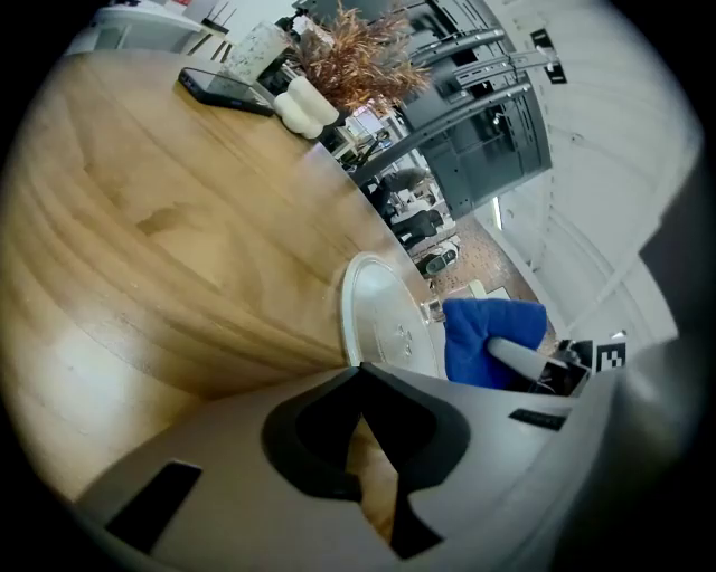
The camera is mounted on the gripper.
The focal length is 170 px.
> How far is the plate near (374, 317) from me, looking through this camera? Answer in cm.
Estimated at 17.9 centimetres.
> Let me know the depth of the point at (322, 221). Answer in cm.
That's 17.8 centimetres.
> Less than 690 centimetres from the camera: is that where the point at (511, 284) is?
Yes.
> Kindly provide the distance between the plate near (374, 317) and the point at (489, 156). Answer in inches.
Estimated: 33.6 inches.
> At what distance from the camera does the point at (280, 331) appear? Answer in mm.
Estimated at 88 millimetres.
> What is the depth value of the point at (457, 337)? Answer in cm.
Around 18.3 centimetres.
